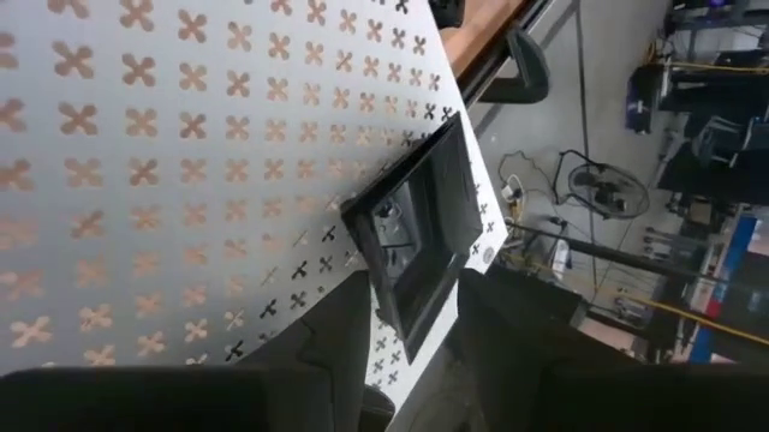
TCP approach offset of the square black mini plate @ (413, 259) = 5cm
